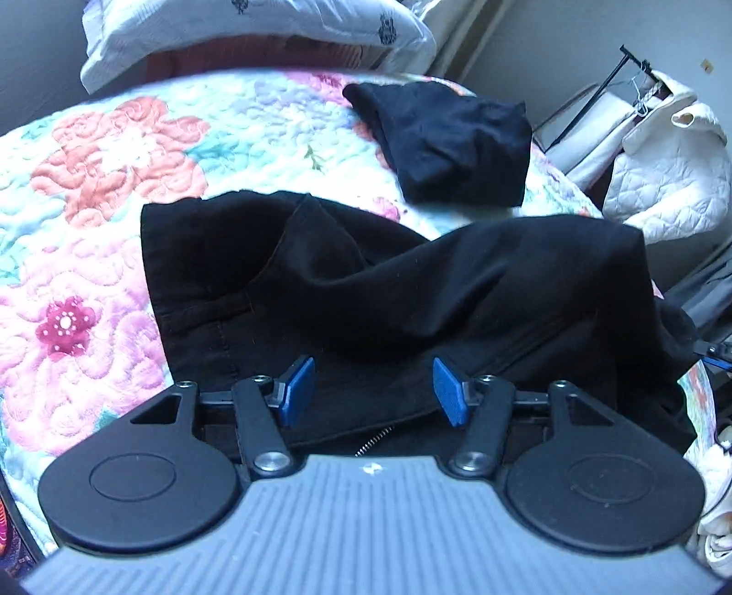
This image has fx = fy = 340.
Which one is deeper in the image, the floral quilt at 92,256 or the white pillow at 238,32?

white pillow

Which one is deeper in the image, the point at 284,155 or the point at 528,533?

point at 284,155

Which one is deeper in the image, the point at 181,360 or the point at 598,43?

point at 598,43

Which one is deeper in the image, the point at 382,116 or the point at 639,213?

point at 639,213

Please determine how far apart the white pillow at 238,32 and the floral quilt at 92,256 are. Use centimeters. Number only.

36.9

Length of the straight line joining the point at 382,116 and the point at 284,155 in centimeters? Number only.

14.9

